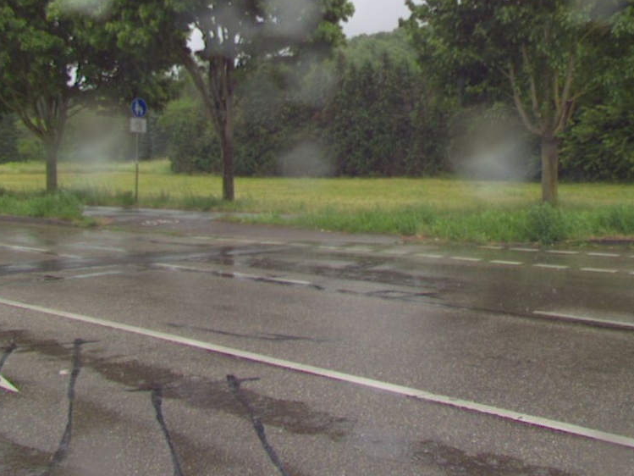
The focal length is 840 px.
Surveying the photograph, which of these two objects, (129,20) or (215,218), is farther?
(129,20)

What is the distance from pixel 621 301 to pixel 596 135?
30.6 meters

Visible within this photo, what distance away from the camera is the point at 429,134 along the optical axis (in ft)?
183

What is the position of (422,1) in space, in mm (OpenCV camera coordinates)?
(2782, -6042, 21735)

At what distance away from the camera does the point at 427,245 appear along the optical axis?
629 inches

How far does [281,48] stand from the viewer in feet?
83.3

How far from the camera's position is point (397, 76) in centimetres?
5819

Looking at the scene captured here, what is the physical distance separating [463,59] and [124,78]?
13319 millimetres

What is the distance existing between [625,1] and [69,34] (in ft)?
57.3

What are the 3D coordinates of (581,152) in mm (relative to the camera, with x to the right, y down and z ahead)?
(14616, -4658, 46872)

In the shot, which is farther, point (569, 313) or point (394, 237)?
point (569, 313)

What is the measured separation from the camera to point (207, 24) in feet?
73.8

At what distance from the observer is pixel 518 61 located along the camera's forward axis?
2073cm

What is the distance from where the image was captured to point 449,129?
179ft

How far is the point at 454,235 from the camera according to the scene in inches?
642

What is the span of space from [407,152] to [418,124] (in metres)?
2.08

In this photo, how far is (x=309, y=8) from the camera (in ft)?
72.8

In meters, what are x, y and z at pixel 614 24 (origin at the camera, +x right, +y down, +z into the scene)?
(6.97, -4.87, 19.55)

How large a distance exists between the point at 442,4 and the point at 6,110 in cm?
2237

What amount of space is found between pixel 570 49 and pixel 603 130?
25078mm

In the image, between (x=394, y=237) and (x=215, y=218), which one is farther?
(x=215, y=218)

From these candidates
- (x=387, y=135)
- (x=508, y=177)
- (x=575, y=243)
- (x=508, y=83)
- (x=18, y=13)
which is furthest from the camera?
(x=387, y=135)

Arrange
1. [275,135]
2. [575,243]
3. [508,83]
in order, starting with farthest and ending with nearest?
[275,135] → [508,83] → [575,243]
